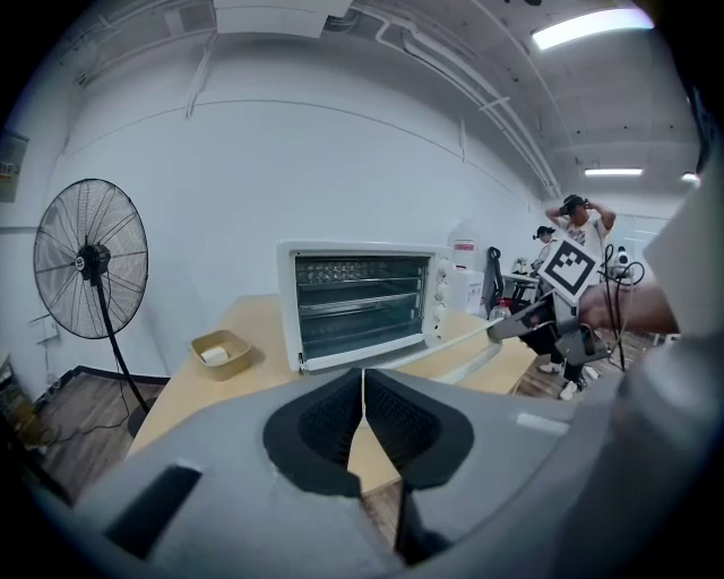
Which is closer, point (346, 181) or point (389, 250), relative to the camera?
point (389, 250)

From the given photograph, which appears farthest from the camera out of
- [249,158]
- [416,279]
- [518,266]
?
[518,266]

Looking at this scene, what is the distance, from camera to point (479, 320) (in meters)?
0.61

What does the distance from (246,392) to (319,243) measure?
31.2 cm

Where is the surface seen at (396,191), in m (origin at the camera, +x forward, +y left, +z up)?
(1.287, -0.288, 0.784)

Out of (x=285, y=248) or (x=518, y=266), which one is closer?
(x=285, y=248)

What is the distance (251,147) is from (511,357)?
5.376 feet

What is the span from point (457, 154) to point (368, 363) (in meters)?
2.32

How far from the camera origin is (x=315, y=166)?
1004mm

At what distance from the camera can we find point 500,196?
1938 mm

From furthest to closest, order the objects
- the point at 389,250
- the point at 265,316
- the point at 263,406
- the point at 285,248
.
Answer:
the point at 265,316
the point at 389,250
the point at 285,248
the point at 263,406

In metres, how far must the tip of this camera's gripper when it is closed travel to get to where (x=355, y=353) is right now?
0.27

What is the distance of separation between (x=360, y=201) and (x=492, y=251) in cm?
191.8

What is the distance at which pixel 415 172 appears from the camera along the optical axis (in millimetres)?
1333

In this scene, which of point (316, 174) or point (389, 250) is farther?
point (316, 174)

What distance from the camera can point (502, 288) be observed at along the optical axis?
1.96 m

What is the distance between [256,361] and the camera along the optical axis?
0.35 meters

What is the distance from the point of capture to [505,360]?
0.35m

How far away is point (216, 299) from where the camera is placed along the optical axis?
2.953 feet

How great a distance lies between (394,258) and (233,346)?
0.47 metres

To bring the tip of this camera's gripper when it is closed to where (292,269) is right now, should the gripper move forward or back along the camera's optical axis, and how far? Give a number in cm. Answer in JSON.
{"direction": "forward", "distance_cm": 16.4}

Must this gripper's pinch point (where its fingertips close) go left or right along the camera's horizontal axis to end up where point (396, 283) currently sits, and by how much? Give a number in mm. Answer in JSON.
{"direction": "right", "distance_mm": 77}

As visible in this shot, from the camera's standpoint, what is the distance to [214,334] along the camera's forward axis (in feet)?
1.22

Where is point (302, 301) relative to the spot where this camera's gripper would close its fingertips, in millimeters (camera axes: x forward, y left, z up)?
(214, 123, 24)

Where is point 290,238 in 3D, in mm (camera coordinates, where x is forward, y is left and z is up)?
(1030, 459, 313)

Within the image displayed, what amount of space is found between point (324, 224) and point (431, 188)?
43.51 inches

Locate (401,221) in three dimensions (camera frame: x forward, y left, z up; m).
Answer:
(1.353, -0.329, 0.548)
